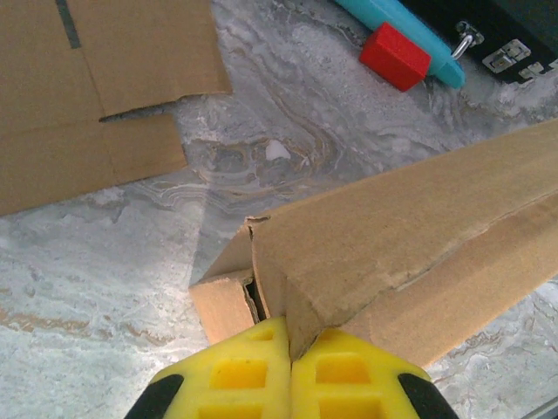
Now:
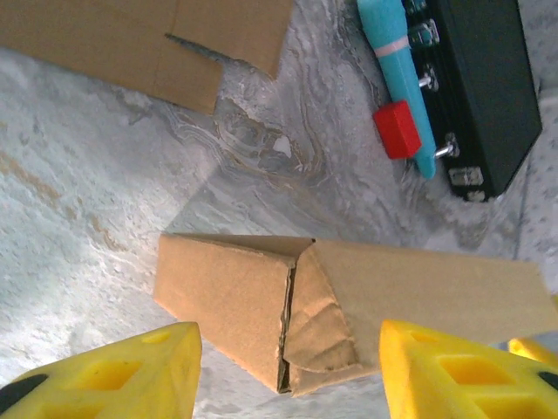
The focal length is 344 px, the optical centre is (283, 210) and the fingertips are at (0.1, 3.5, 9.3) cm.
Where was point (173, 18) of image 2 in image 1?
[99, 101]
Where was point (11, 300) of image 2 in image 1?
out of view
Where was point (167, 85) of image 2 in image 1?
[128, 165]
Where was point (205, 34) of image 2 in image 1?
[134, 95]
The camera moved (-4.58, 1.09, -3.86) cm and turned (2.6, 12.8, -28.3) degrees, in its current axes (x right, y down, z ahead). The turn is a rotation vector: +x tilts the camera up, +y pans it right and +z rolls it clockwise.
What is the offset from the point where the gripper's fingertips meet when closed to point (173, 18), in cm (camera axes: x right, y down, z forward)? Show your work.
Same point in image 1: (99, 101)
Lens distortion: small
With the camera's turn undone = (99, 101) rotated by (-2.6, -12.8, 28.3) degrees = (78, 2)
Shift in x = 78 - 173 = -95 px
Pixels from centre = 78 - 283 = -205 px
Depth = (focal length * move right - pixels from centre * move ahead) / shift = (344 * (-4.58) - (-205) * (-3.86)) / (-95) = (-1575.52 - 791.3) / (-95) = -2366.82 / (-95) = 24.9 cm
Right of the camera = (x - centre x) * depth / focal length = (173 - 283) * 24.9 / 344 = -8.0 cm
Down from the camera = (y - centre y) * depth / focal length = (18 - 210) * 24.9 / 344 = -13.9 cm
Offset = (right, down, depth) - fingertips = (-8.0, -13.9, 24.9) - (0.1, 3.5, 9.3) = (-8.1, -17.4, 15.6) cm
Is that point where the fingertips would close? no
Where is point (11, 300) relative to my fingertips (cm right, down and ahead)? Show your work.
Same point in image 1: out of view, so can't triangulate
Estimated depth: about 20.4 cm
Right of the camera: about -16.4 cm
Down from the camera: about 5.5 cm
Offset = (right, down, depth) - fingertips = (-16.4, 5.5, 20.4) - (0.1, 3.5, 9.3) = (-16.5, 2.0, 11.1) cm
Is that point where the fingertips would close? no
